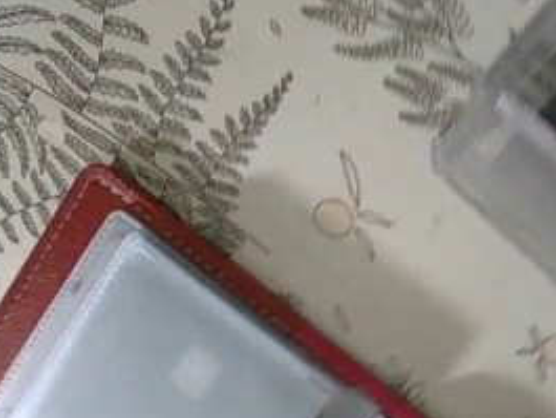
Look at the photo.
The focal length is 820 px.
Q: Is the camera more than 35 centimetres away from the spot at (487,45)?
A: No
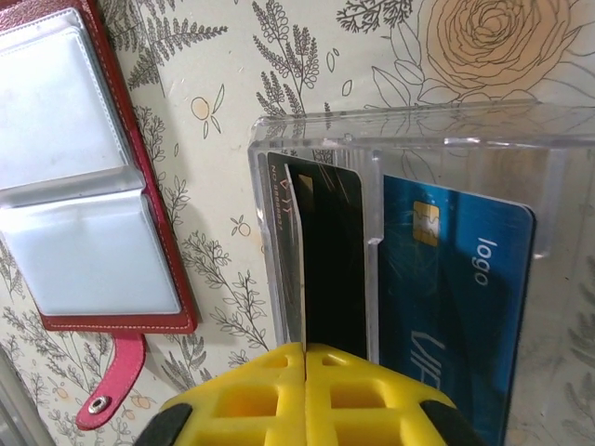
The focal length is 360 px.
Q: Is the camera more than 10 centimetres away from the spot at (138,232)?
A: Yes
